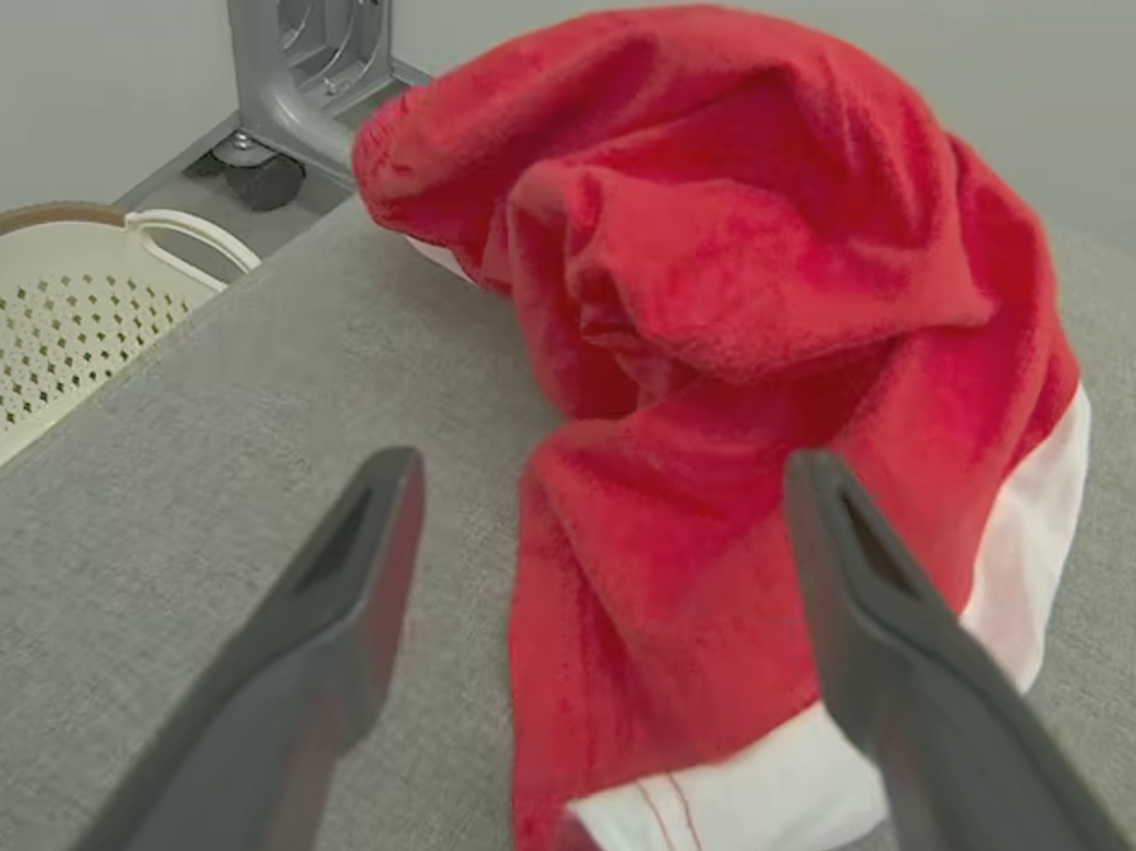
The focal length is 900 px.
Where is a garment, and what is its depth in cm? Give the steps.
Position in the image: (726, 398)
Edge pixels: (655, 6), (850, 842)
Apparent span = sqrt((850 - 655)^2 + (842 - 6)^2) = 858 px
Real span: about 15.7 cm
Distance from the camera = focal length * real span / apparent span = 900 * 15.7 / 858 = 16.5 cm
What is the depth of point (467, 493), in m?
0.227
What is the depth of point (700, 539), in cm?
17.9
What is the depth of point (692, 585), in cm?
17.2
